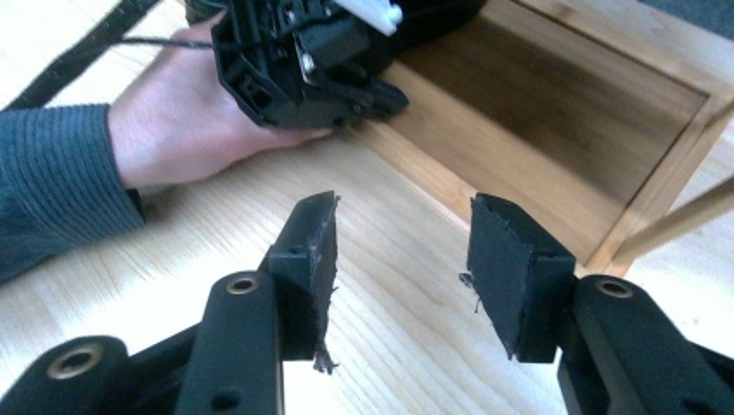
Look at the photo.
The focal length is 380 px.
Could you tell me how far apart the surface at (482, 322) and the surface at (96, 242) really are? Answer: 266 millimetres.
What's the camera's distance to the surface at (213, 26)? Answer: 189 millimetres.
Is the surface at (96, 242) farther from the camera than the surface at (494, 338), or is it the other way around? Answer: The surface at (96, 242).
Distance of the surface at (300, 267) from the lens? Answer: 76 millimetres.
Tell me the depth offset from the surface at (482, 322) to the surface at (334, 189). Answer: 44 millimetres.
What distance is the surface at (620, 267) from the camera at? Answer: 233 millimetres.
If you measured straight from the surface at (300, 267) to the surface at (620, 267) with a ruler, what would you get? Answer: 234 millimetres.
